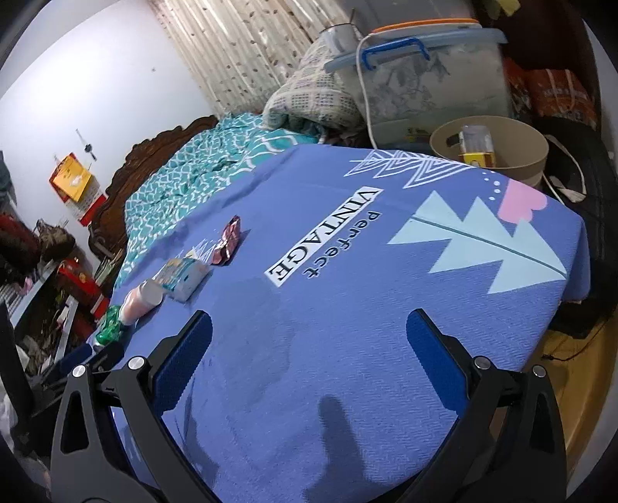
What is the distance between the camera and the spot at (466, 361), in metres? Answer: ~0.063 metres
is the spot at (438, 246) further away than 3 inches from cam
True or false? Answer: true
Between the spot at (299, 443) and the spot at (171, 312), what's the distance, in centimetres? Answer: ~28.3 centimetres
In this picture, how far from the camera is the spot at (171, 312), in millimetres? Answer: ~313 millimetres
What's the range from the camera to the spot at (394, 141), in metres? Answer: ~0.572 metres
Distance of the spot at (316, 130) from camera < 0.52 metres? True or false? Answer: false
